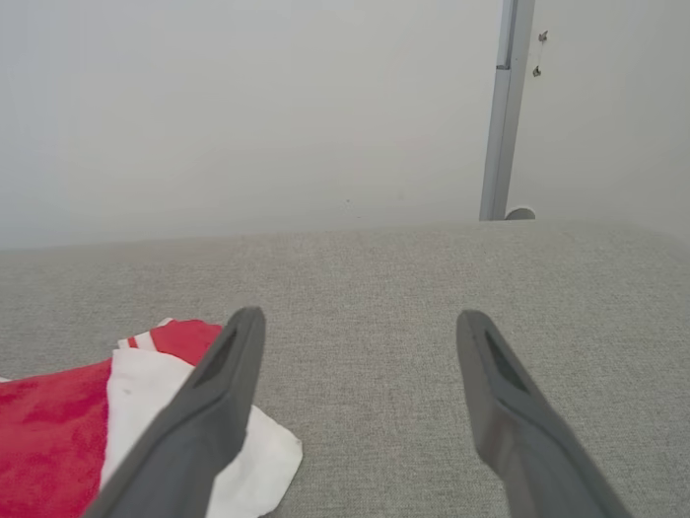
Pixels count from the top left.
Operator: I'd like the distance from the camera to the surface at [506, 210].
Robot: 63.6 centimeters
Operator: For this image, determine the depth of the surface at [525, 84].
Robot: 56.3 centimeters
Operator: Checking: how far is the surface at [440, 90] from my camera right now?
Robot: 51.4 centimeters
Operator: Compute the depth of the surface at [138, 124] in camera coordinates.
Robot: 51.2 centimeters
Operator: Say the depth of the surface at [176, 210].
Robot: 56.9 centimeters
